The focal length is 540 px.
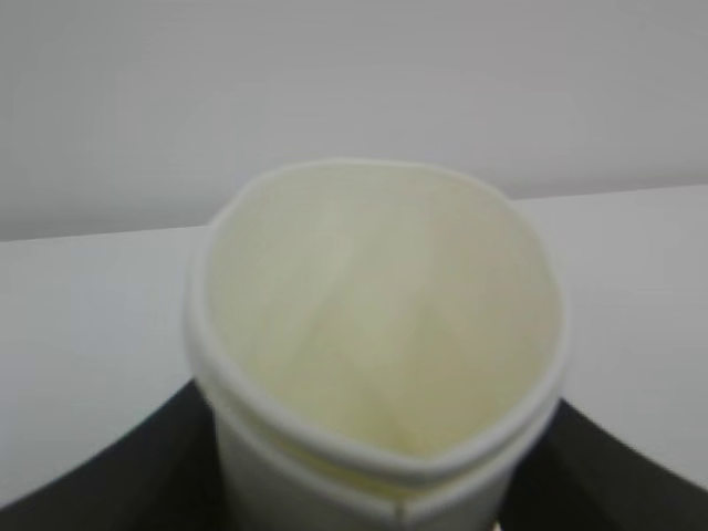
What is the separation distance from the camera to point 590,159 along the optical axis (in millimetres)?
358

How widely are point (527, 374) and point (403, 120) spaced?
0.228 metres

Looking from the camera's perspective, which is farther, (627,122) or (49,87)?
(627,122)

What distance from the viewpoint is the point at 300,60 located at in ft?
0.909

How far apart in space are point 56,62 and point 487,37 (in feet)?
0.701

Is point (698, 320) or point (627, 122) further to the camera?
point (627, 122)

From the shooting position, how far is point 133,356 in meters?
0.195

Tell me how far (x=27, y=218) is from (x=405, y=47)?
21.8 centimetres

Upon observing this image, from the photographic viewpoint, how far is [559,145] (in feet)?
1.132

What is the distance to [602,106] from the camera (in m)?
0.337

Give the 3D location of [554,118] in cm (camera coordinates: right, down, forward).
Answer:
(12.2, -7.8, 33.3)

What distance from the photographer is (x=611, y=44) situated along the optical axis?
1.032 ft

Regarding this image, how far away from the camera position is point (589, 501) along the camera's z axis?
6.7 centimetres

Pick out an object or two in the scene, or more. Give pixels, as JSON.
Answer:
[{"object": "paper cup", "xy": [376, 333]}]

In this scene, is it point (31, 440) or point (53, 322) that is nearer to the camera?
point (31, 440)

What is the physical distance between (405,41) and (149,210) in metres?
0.166

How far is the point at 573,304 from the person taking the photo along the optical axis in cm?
23.4

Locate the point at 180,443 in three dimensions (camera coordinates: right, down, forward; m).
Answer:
(-0.026, 0.029, 0.082)
